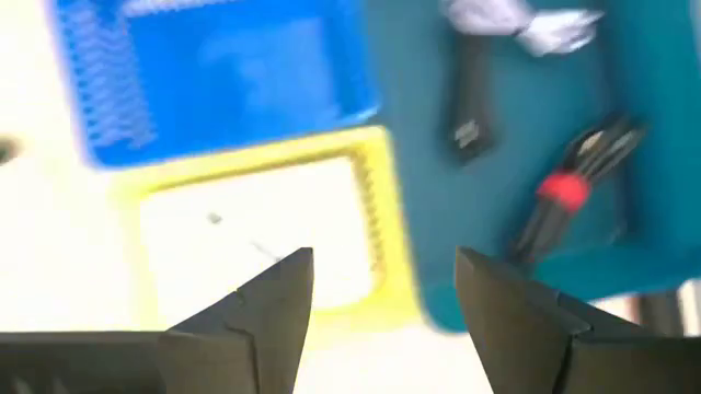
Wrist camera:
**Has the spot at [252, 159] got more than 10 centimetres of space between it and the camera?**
yes

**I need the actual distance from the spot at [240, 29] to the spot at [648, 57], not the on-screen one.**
approximately 26.3 centimetres

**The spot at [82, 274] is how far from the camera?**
approximately 23.4 centimetres

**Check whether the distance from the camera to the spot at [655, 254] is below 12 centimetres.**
no

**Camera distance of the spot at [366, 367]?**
approximately 25.3 centimetres

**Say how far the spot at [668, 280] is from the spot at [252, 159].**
approximately 24.2 centimetres

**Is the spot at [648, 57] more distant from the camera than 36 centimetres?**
no

